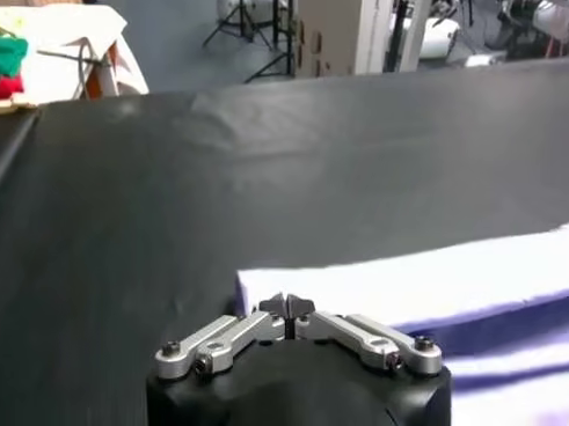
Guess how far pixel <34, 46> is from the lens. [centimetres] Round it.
around 72 cm

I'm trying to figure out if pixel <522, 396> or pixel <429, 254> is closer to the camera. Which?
pixel <522, 396>

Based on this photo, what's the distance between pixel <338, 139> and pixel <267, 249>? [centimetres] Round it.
around 20 cm

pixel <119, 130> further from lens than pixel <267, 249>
yes

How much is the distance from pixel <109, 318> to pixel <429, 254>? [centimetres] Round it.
around 25 cm

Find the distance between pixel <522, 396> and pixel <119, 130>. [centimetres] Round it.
around 49 cm

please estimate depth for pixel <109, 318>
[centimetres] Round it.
around 28 cm

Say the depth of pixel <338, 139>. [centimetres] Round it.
around 47 cm

